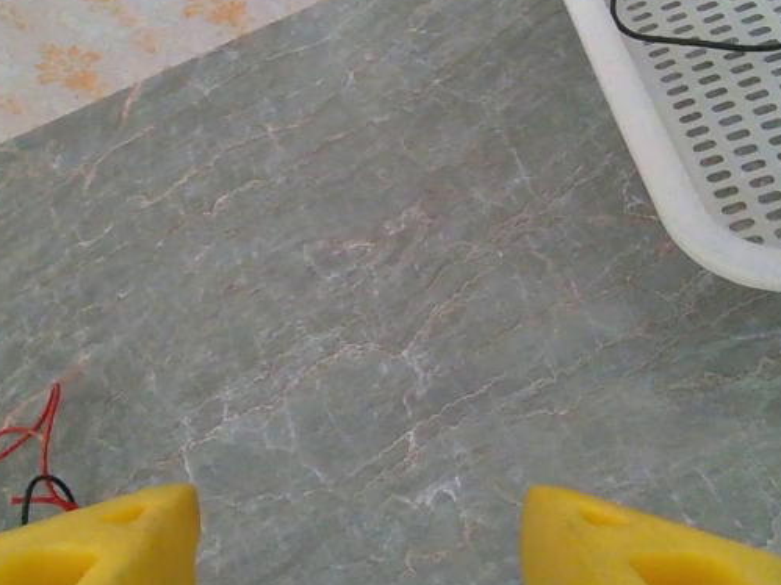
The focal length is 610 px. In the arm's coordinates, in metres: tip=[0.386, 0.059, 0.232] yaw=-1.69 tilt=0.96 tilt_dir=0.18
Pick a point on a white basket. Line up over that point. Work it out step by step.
White basket: at (741, 139)
Going straight down, the gripper lands at: (549, 552)
Error right in the picture ~ 0.120 m
Error up in the picture ~ 0.187 m
Picture right, in the arm's axes = (cos(yaw), sin(yaw)) = (cos(-1.69), sin(-1.69)) = (-0.119, -0.993)
Picture up, in the arm's axes = (-sin(yaw), cos(yaw)) = (0.993, -0.119)
Move = error right * picture right + error up * picture up = 0.120 * (-0.119, -0.993) + 0.187 * (0.993, -0.119) = (0.171, -0.141) m
New position = tip + move = (0.386, 0.059) + (0.171, -0.141) = (0.557, -0.082) m
Length of the move = sqrt(0.171**2 + (-0.141)**2) = 0.222 m
Already lined up (within 0.02 m)? 0.222 >= 0.02, so no
